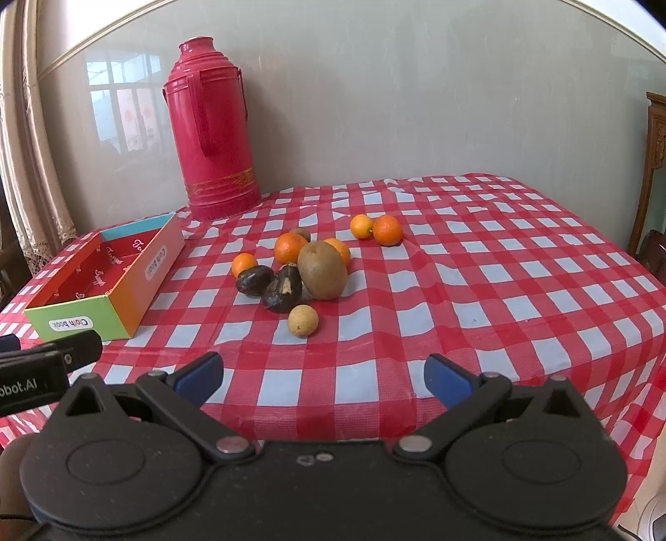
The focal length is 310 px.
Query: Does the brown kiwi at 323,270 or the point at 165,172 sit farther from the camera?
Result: The point at 165,172
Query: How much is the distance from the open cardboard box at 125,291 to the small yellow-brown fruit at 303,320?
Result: About 0.194 m
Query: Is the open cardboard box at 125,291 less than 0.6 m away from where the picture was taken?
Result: Yes
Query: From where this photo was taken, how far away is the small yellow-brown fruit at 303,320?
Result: About 0.249 m
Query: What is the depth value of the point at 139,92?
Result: About 0.526 m
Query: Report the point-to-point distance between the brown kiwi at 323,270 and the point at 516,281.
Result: About 0.203 m
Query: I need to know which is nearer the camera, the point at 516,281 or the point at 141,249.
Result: The point at 516,281
